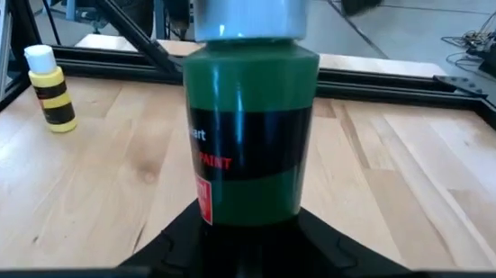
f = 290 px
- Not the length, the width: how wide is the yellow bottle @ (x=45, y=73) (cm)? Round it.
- around 3 cm
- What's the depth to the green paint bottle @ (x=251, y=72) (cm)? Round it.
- around 6 cm
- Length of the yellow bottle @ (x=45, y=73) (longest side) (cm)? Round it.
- around 10 cm
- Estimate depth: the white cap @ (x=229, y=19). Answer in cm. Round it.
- around 6 cm
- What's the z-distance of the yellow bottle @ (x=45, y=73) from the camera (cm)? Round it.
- around 32 cm
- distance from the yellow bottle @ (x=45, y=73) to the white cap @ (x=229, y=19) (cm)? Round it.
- around 33 cm
